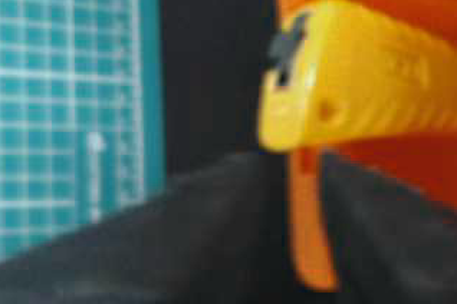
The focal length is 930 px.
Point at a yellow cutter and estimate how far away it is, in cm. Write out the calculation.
Location: (375, 92)
Opposite edges: (376, 12), (380, 136)
Size in pixels = √((380 - 376)² + (136 - 12)²) = 124 px
Real size ≈ 3.1 cm
Depth = focal length × real size / size in pixels = 930 × 3.1 / 124 = 23.2 cm
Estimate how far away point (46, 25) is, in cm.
34.8
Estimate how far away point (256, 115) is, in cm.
40.3
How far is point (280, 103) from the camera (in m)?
0.204
